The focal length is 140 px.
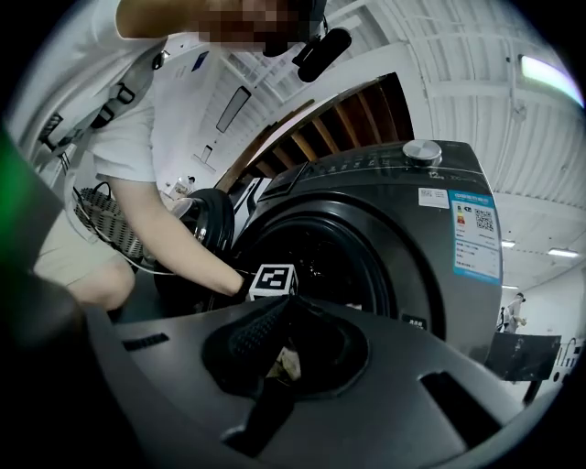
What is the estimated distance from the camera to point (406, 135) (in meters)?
1.209

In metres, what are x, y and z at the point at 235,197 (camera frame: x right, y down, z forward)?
(-0.406, -0.237, 0.953)

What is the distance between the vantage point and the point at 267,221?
35.0 cm

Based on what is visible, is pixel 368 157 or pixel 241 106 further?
pixel 241 106

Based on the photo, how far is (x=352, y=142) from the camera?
137.7 cm

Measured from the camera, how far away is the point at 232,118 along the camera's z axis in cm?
184.3

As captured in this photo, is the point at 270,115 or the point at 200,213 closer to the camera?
the point at 200,213

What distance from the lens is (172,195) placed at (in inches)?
128.88

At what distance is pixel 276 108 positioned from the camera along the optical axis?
1.773m

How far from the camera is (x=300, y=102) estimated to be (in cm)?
136.6

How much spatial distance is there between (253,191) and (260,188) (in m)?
0.059

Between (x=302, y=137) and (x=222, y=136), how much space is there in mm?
2601

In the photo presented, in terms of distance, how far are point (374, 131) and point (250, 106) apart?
2.042m

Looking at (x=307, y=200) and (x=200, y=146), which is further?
(x=200, y=146)

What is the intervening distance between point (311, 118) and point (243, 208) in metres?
1.178

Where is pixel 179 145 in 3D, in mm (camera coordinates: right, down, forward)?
(-2553, -1939, 2340)

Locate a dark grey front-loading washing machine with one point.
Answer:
(385,238)

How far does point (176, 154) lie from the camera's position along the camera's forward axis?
251.5 centimetres
